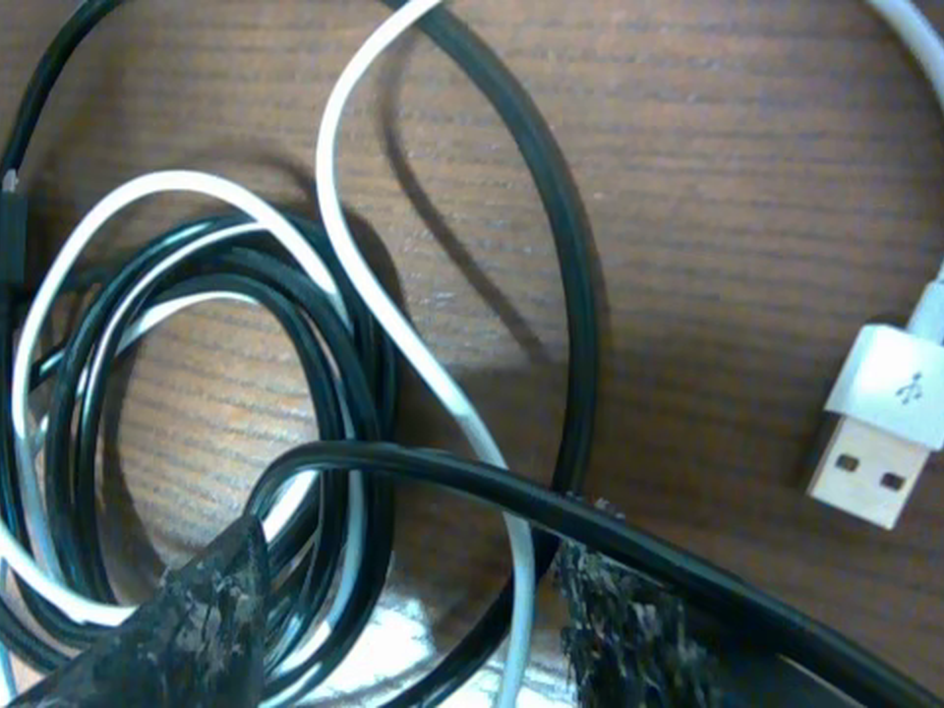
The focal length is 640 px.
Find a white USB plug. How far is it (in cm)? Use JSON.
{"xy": [905, 382], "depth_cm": 8.6}
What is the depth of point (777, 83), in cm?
9.8
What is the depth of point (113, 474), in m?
0.135
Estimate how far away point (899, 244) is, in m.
0.091
